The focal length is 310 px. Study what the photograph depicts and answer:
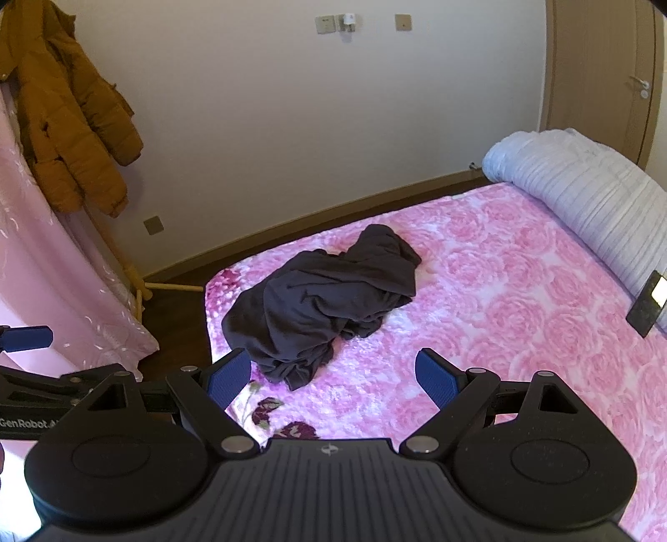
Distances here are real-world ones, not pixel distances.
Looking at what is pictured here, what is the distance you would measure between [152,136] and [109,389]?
139.5 centimetres

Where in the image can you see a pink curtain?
(54, 270)

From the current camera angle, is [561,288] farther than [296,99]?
No

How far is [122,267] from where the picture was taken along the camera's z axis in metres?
1.194

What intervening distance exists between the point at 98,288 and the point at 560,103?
110.89 inches

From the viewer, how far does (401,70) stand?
1213 mm

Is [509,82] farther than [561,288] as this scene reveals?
Yes

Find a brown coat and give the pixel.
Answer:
(71, 113)

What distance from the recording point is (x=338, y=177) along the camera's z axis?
5.131 ft

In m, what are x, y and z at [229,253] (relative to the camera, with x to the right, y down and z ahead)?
(-0.541, -0.176, 1.632)

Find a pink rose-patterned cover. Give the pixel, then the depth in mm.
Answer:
[500, 292], 561 mm

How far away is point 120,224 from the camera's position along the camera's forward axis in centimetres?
127.6

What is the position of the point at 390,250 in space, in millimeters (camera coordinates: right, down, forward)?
(126, -71, 618)

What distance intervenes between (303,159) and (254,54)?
58.0 centimetres

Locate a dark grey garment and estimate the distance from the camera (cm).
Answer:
(321, 295), 50.4 cm

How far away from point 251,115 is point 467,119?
48.29 inches

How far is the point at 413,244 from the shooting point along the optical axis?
66.9 cm

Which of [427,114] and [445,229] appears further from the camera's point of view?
[427,114]

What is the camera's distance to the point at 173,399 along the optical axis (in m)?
0.078

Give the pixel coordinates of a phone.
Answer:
(650, 302)

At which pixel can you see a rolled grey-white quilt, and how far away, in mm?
[583, 188], 565 mm

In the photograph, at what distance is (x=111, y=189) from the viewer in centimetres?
76.2

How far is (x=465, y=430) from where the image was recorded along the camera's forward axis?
0.063 meters
